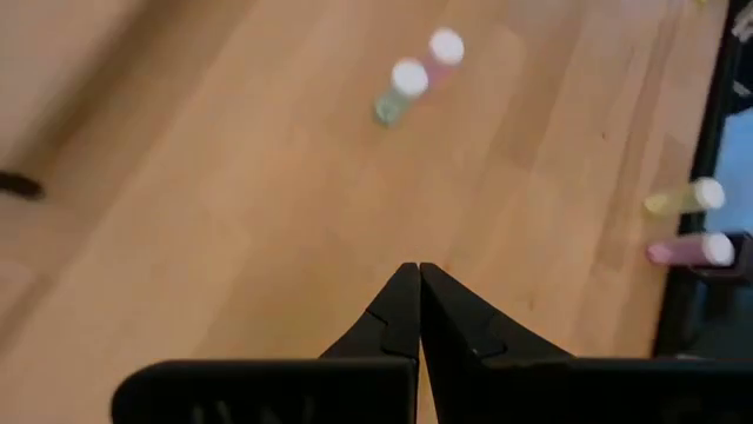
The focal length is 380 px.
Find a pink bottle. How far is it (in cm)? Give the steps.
Pixel: (697, 249)
Edges: (690, 234), (690, 265)
Apparent size = 265 - 234 = 31 px
Actual size ≈ 2.8 cm
Distance = focal length * actual size / apparent size = 380 * 2.8 / 31 = 34.3 cm
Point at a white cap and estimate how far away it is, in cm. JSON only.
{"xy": [445, 45], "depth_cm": 28.4}
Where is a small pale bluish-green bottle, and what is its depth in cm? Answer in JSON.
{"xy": [408, 87], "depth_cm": 26.9}
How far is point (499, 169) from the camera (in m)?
0.352
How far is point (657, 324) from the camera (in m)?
0.379
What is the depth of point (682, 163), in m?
0.424
